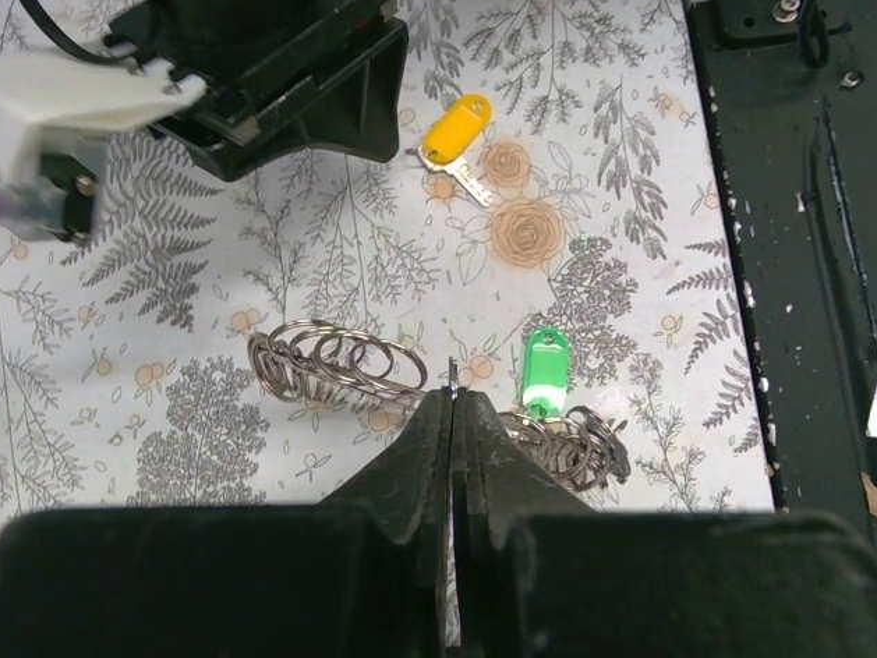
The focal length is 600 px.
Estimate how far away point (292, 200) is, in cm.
34.1
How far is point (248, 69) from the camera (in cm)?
20.0
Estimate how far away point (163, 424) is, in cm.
32.2
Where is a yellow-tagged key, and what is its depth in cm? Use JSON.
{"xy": [456, 128], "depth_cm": 34.0}
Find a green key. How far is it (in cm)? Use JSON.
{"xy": [547, 345], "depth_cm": 31.7}
